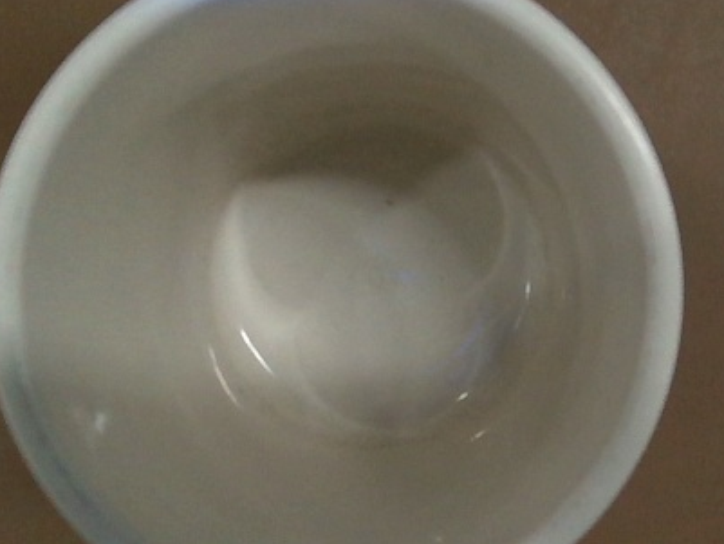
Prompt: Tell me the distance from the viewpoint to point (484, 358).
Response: About 16.7 cm

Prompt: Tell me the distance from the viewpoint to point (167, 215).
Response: About 14.1 cm

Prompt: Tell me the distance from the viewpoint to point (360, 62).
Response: About 13.0 cm

